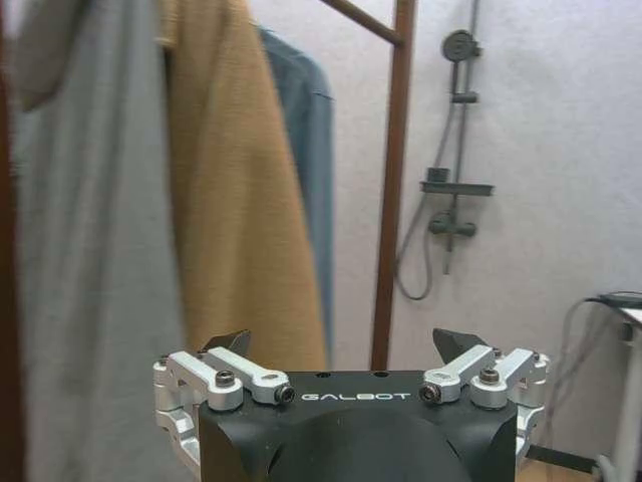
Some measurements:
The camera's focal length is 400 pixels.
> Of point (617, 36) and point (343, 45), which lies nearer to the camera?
Pretty sure it's point (617, 36).
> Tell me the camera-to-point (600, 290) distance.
It's roughly 1.51 meters from the lens.
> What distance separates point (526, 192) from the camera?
Close to 1.57 meters.
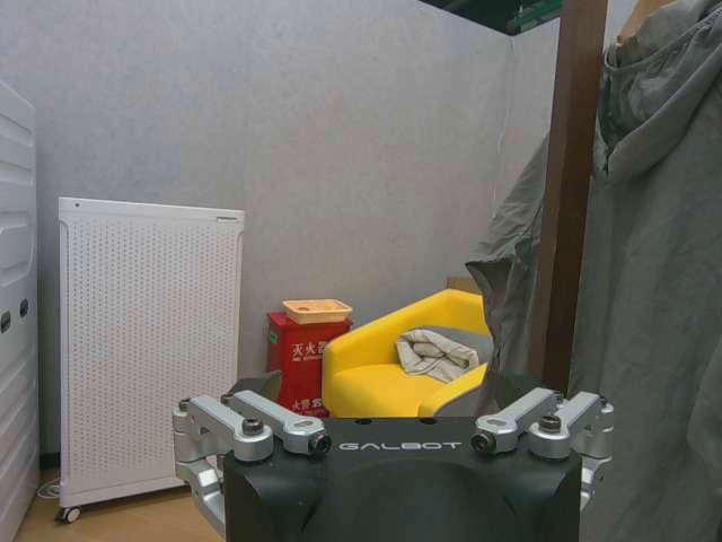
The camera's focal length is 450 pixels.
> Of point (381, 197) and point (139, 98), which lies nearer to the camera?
Pretty sure it's point (139, 98).
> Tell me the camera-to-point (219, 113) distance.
It's roughly 1.68 meters from the lens.
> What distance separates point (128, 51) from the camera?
Close to 1.51 meters.
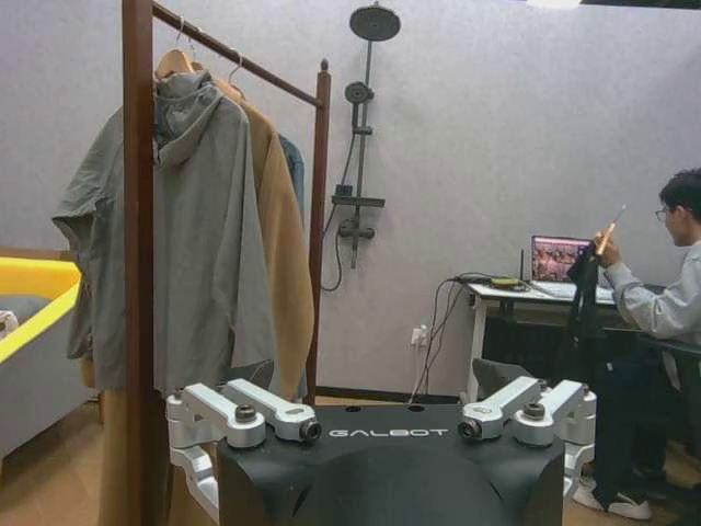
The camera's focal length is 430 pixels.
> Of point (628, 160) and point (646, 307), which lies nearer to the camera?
Pretty sure it's point (646, 307).
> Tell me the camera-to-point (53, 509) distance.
It's roughly 1.38 meters from the lens.
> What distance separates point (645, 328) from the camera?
Close to 1.38 meters.
